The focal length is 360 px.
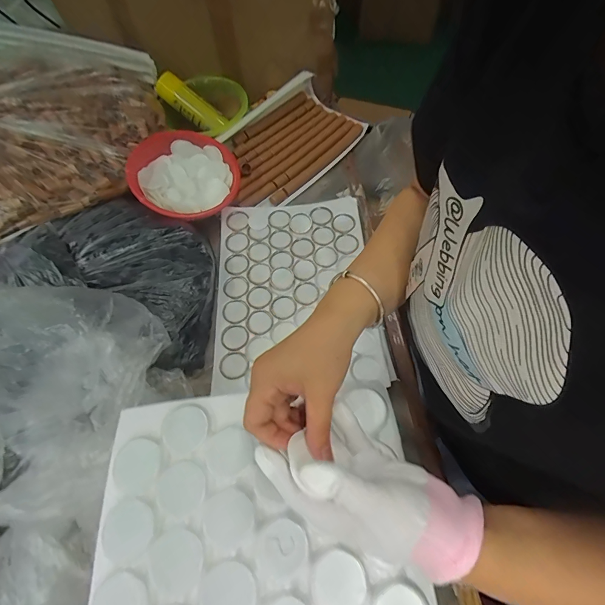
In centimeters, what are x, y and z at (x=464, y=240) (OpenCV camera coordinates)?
(10.7, -4.1, 23.7)

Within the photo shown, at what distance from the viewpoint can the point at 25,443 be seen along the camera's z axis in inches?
18.82

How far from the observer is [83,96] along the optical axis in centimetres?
81.1

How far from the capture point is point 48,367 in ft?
1.448

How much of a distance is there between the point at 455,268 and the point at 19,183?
827 mm

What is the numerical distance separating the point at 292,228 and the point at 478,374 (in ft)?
2.031

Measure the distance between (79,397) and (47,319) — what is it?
126 millimetres

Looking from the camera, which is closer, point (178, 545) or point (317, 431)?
point (317, 431)

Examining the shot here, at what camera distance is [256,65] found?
37.78 inches

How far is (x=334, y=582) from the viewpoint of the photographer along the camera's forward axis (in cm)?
31.0

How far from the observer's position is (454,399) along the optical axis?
11.41 inches

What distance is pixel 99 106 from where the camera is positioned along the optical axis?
0.822 metres

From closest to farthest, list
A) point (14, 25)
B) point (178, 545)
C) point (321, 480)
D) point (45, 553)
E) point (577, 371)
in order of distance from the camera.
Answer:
point (577, 371), point (321, 480), point (178, 545), point (45, 553), point (14, 25)

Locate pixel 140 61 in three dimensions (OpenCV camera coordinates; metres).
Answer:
(-0.385, -0.572, 0.855)

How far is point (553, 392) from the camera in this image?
19.4cm

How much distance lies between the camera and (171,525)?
1.104ft

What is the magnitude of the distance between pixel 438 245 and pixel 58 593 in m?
0.476

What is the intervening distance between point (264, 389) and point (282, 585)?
18.1cm

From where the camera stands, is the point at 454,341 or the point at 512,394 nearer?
the point at 512,394

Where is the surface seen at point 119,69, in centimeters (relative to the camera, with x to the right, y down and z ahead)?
(-43.2, -55.1, 85.4)

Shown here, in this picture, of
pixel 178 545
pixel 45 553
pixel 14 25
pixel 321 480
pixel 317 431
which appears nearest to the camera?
pixel 321 480

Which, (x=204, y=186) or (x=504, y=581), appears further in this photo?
(x=204, y=186)

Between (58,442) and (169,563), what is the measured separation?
0.274m
